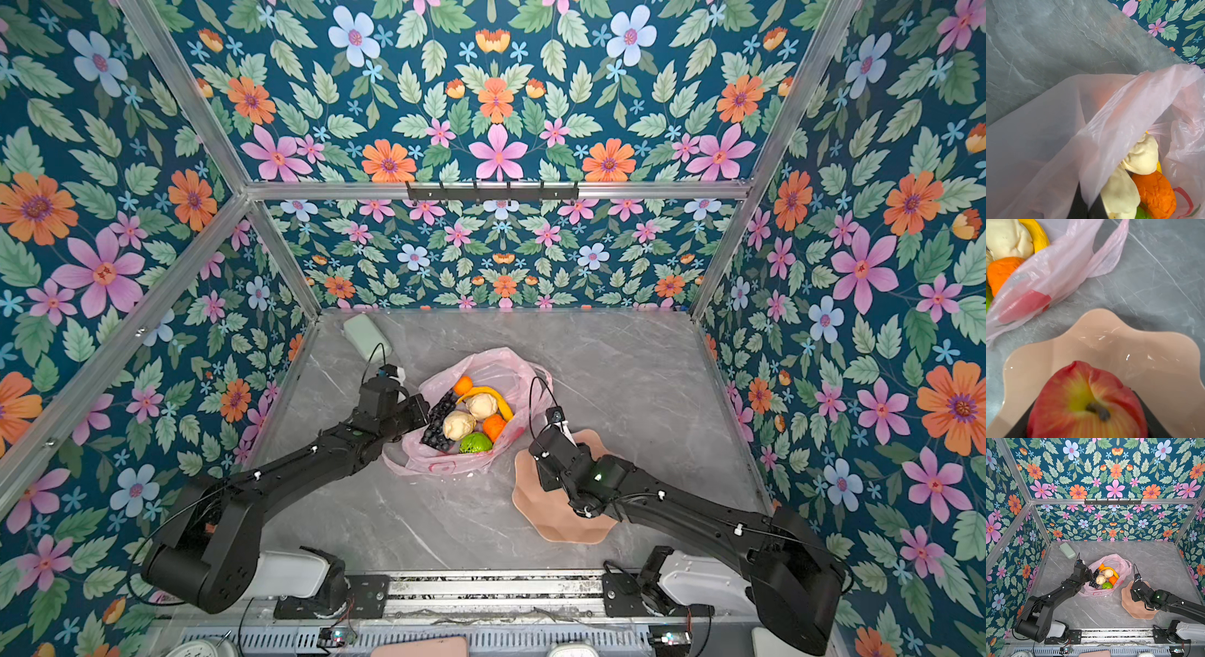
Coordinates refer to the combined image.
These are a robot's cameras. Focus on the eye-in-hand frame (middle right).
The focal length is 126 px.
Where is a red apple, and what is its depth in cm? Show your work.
Pixel: (1085, 404)
Endpoints: (1035, 401), (1140, 401)
Apparent size = 1140 - 1035 = 105 px
Real size ≈ 5.4 cm
Depth = focal length * real size / apparent size = 126 * 5.4 / 105 = 6.5 cm
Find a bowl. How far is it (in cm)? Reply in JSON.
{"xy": [1151, 343], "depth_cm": 14.4}
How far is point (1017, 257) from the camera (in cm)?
18.3
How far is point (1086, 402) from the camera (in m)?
0.066
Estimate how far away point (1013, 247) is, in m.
0.178
